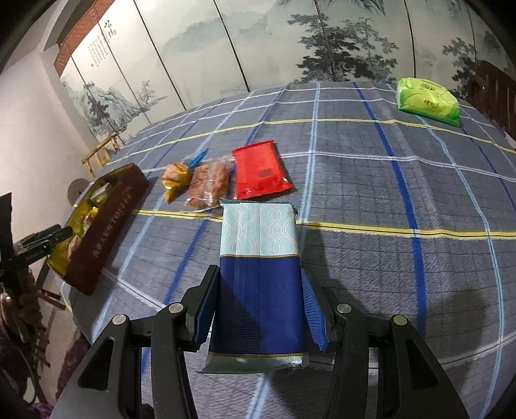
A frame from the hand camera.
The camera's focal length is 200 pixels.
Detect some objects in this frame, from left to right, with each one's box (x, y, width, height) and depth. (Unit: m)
1. brown wooden chair: [81, 132, 43, 47]; 1.118 m
2. orange candy wrapper: [160, 163, 32, 40]; 0.244 m
3. clear plastic snack bag: [184, 158, 46, 52]; 0.224 m
4. red snack packet: [232, 140, 61, 60]; 0.220 m

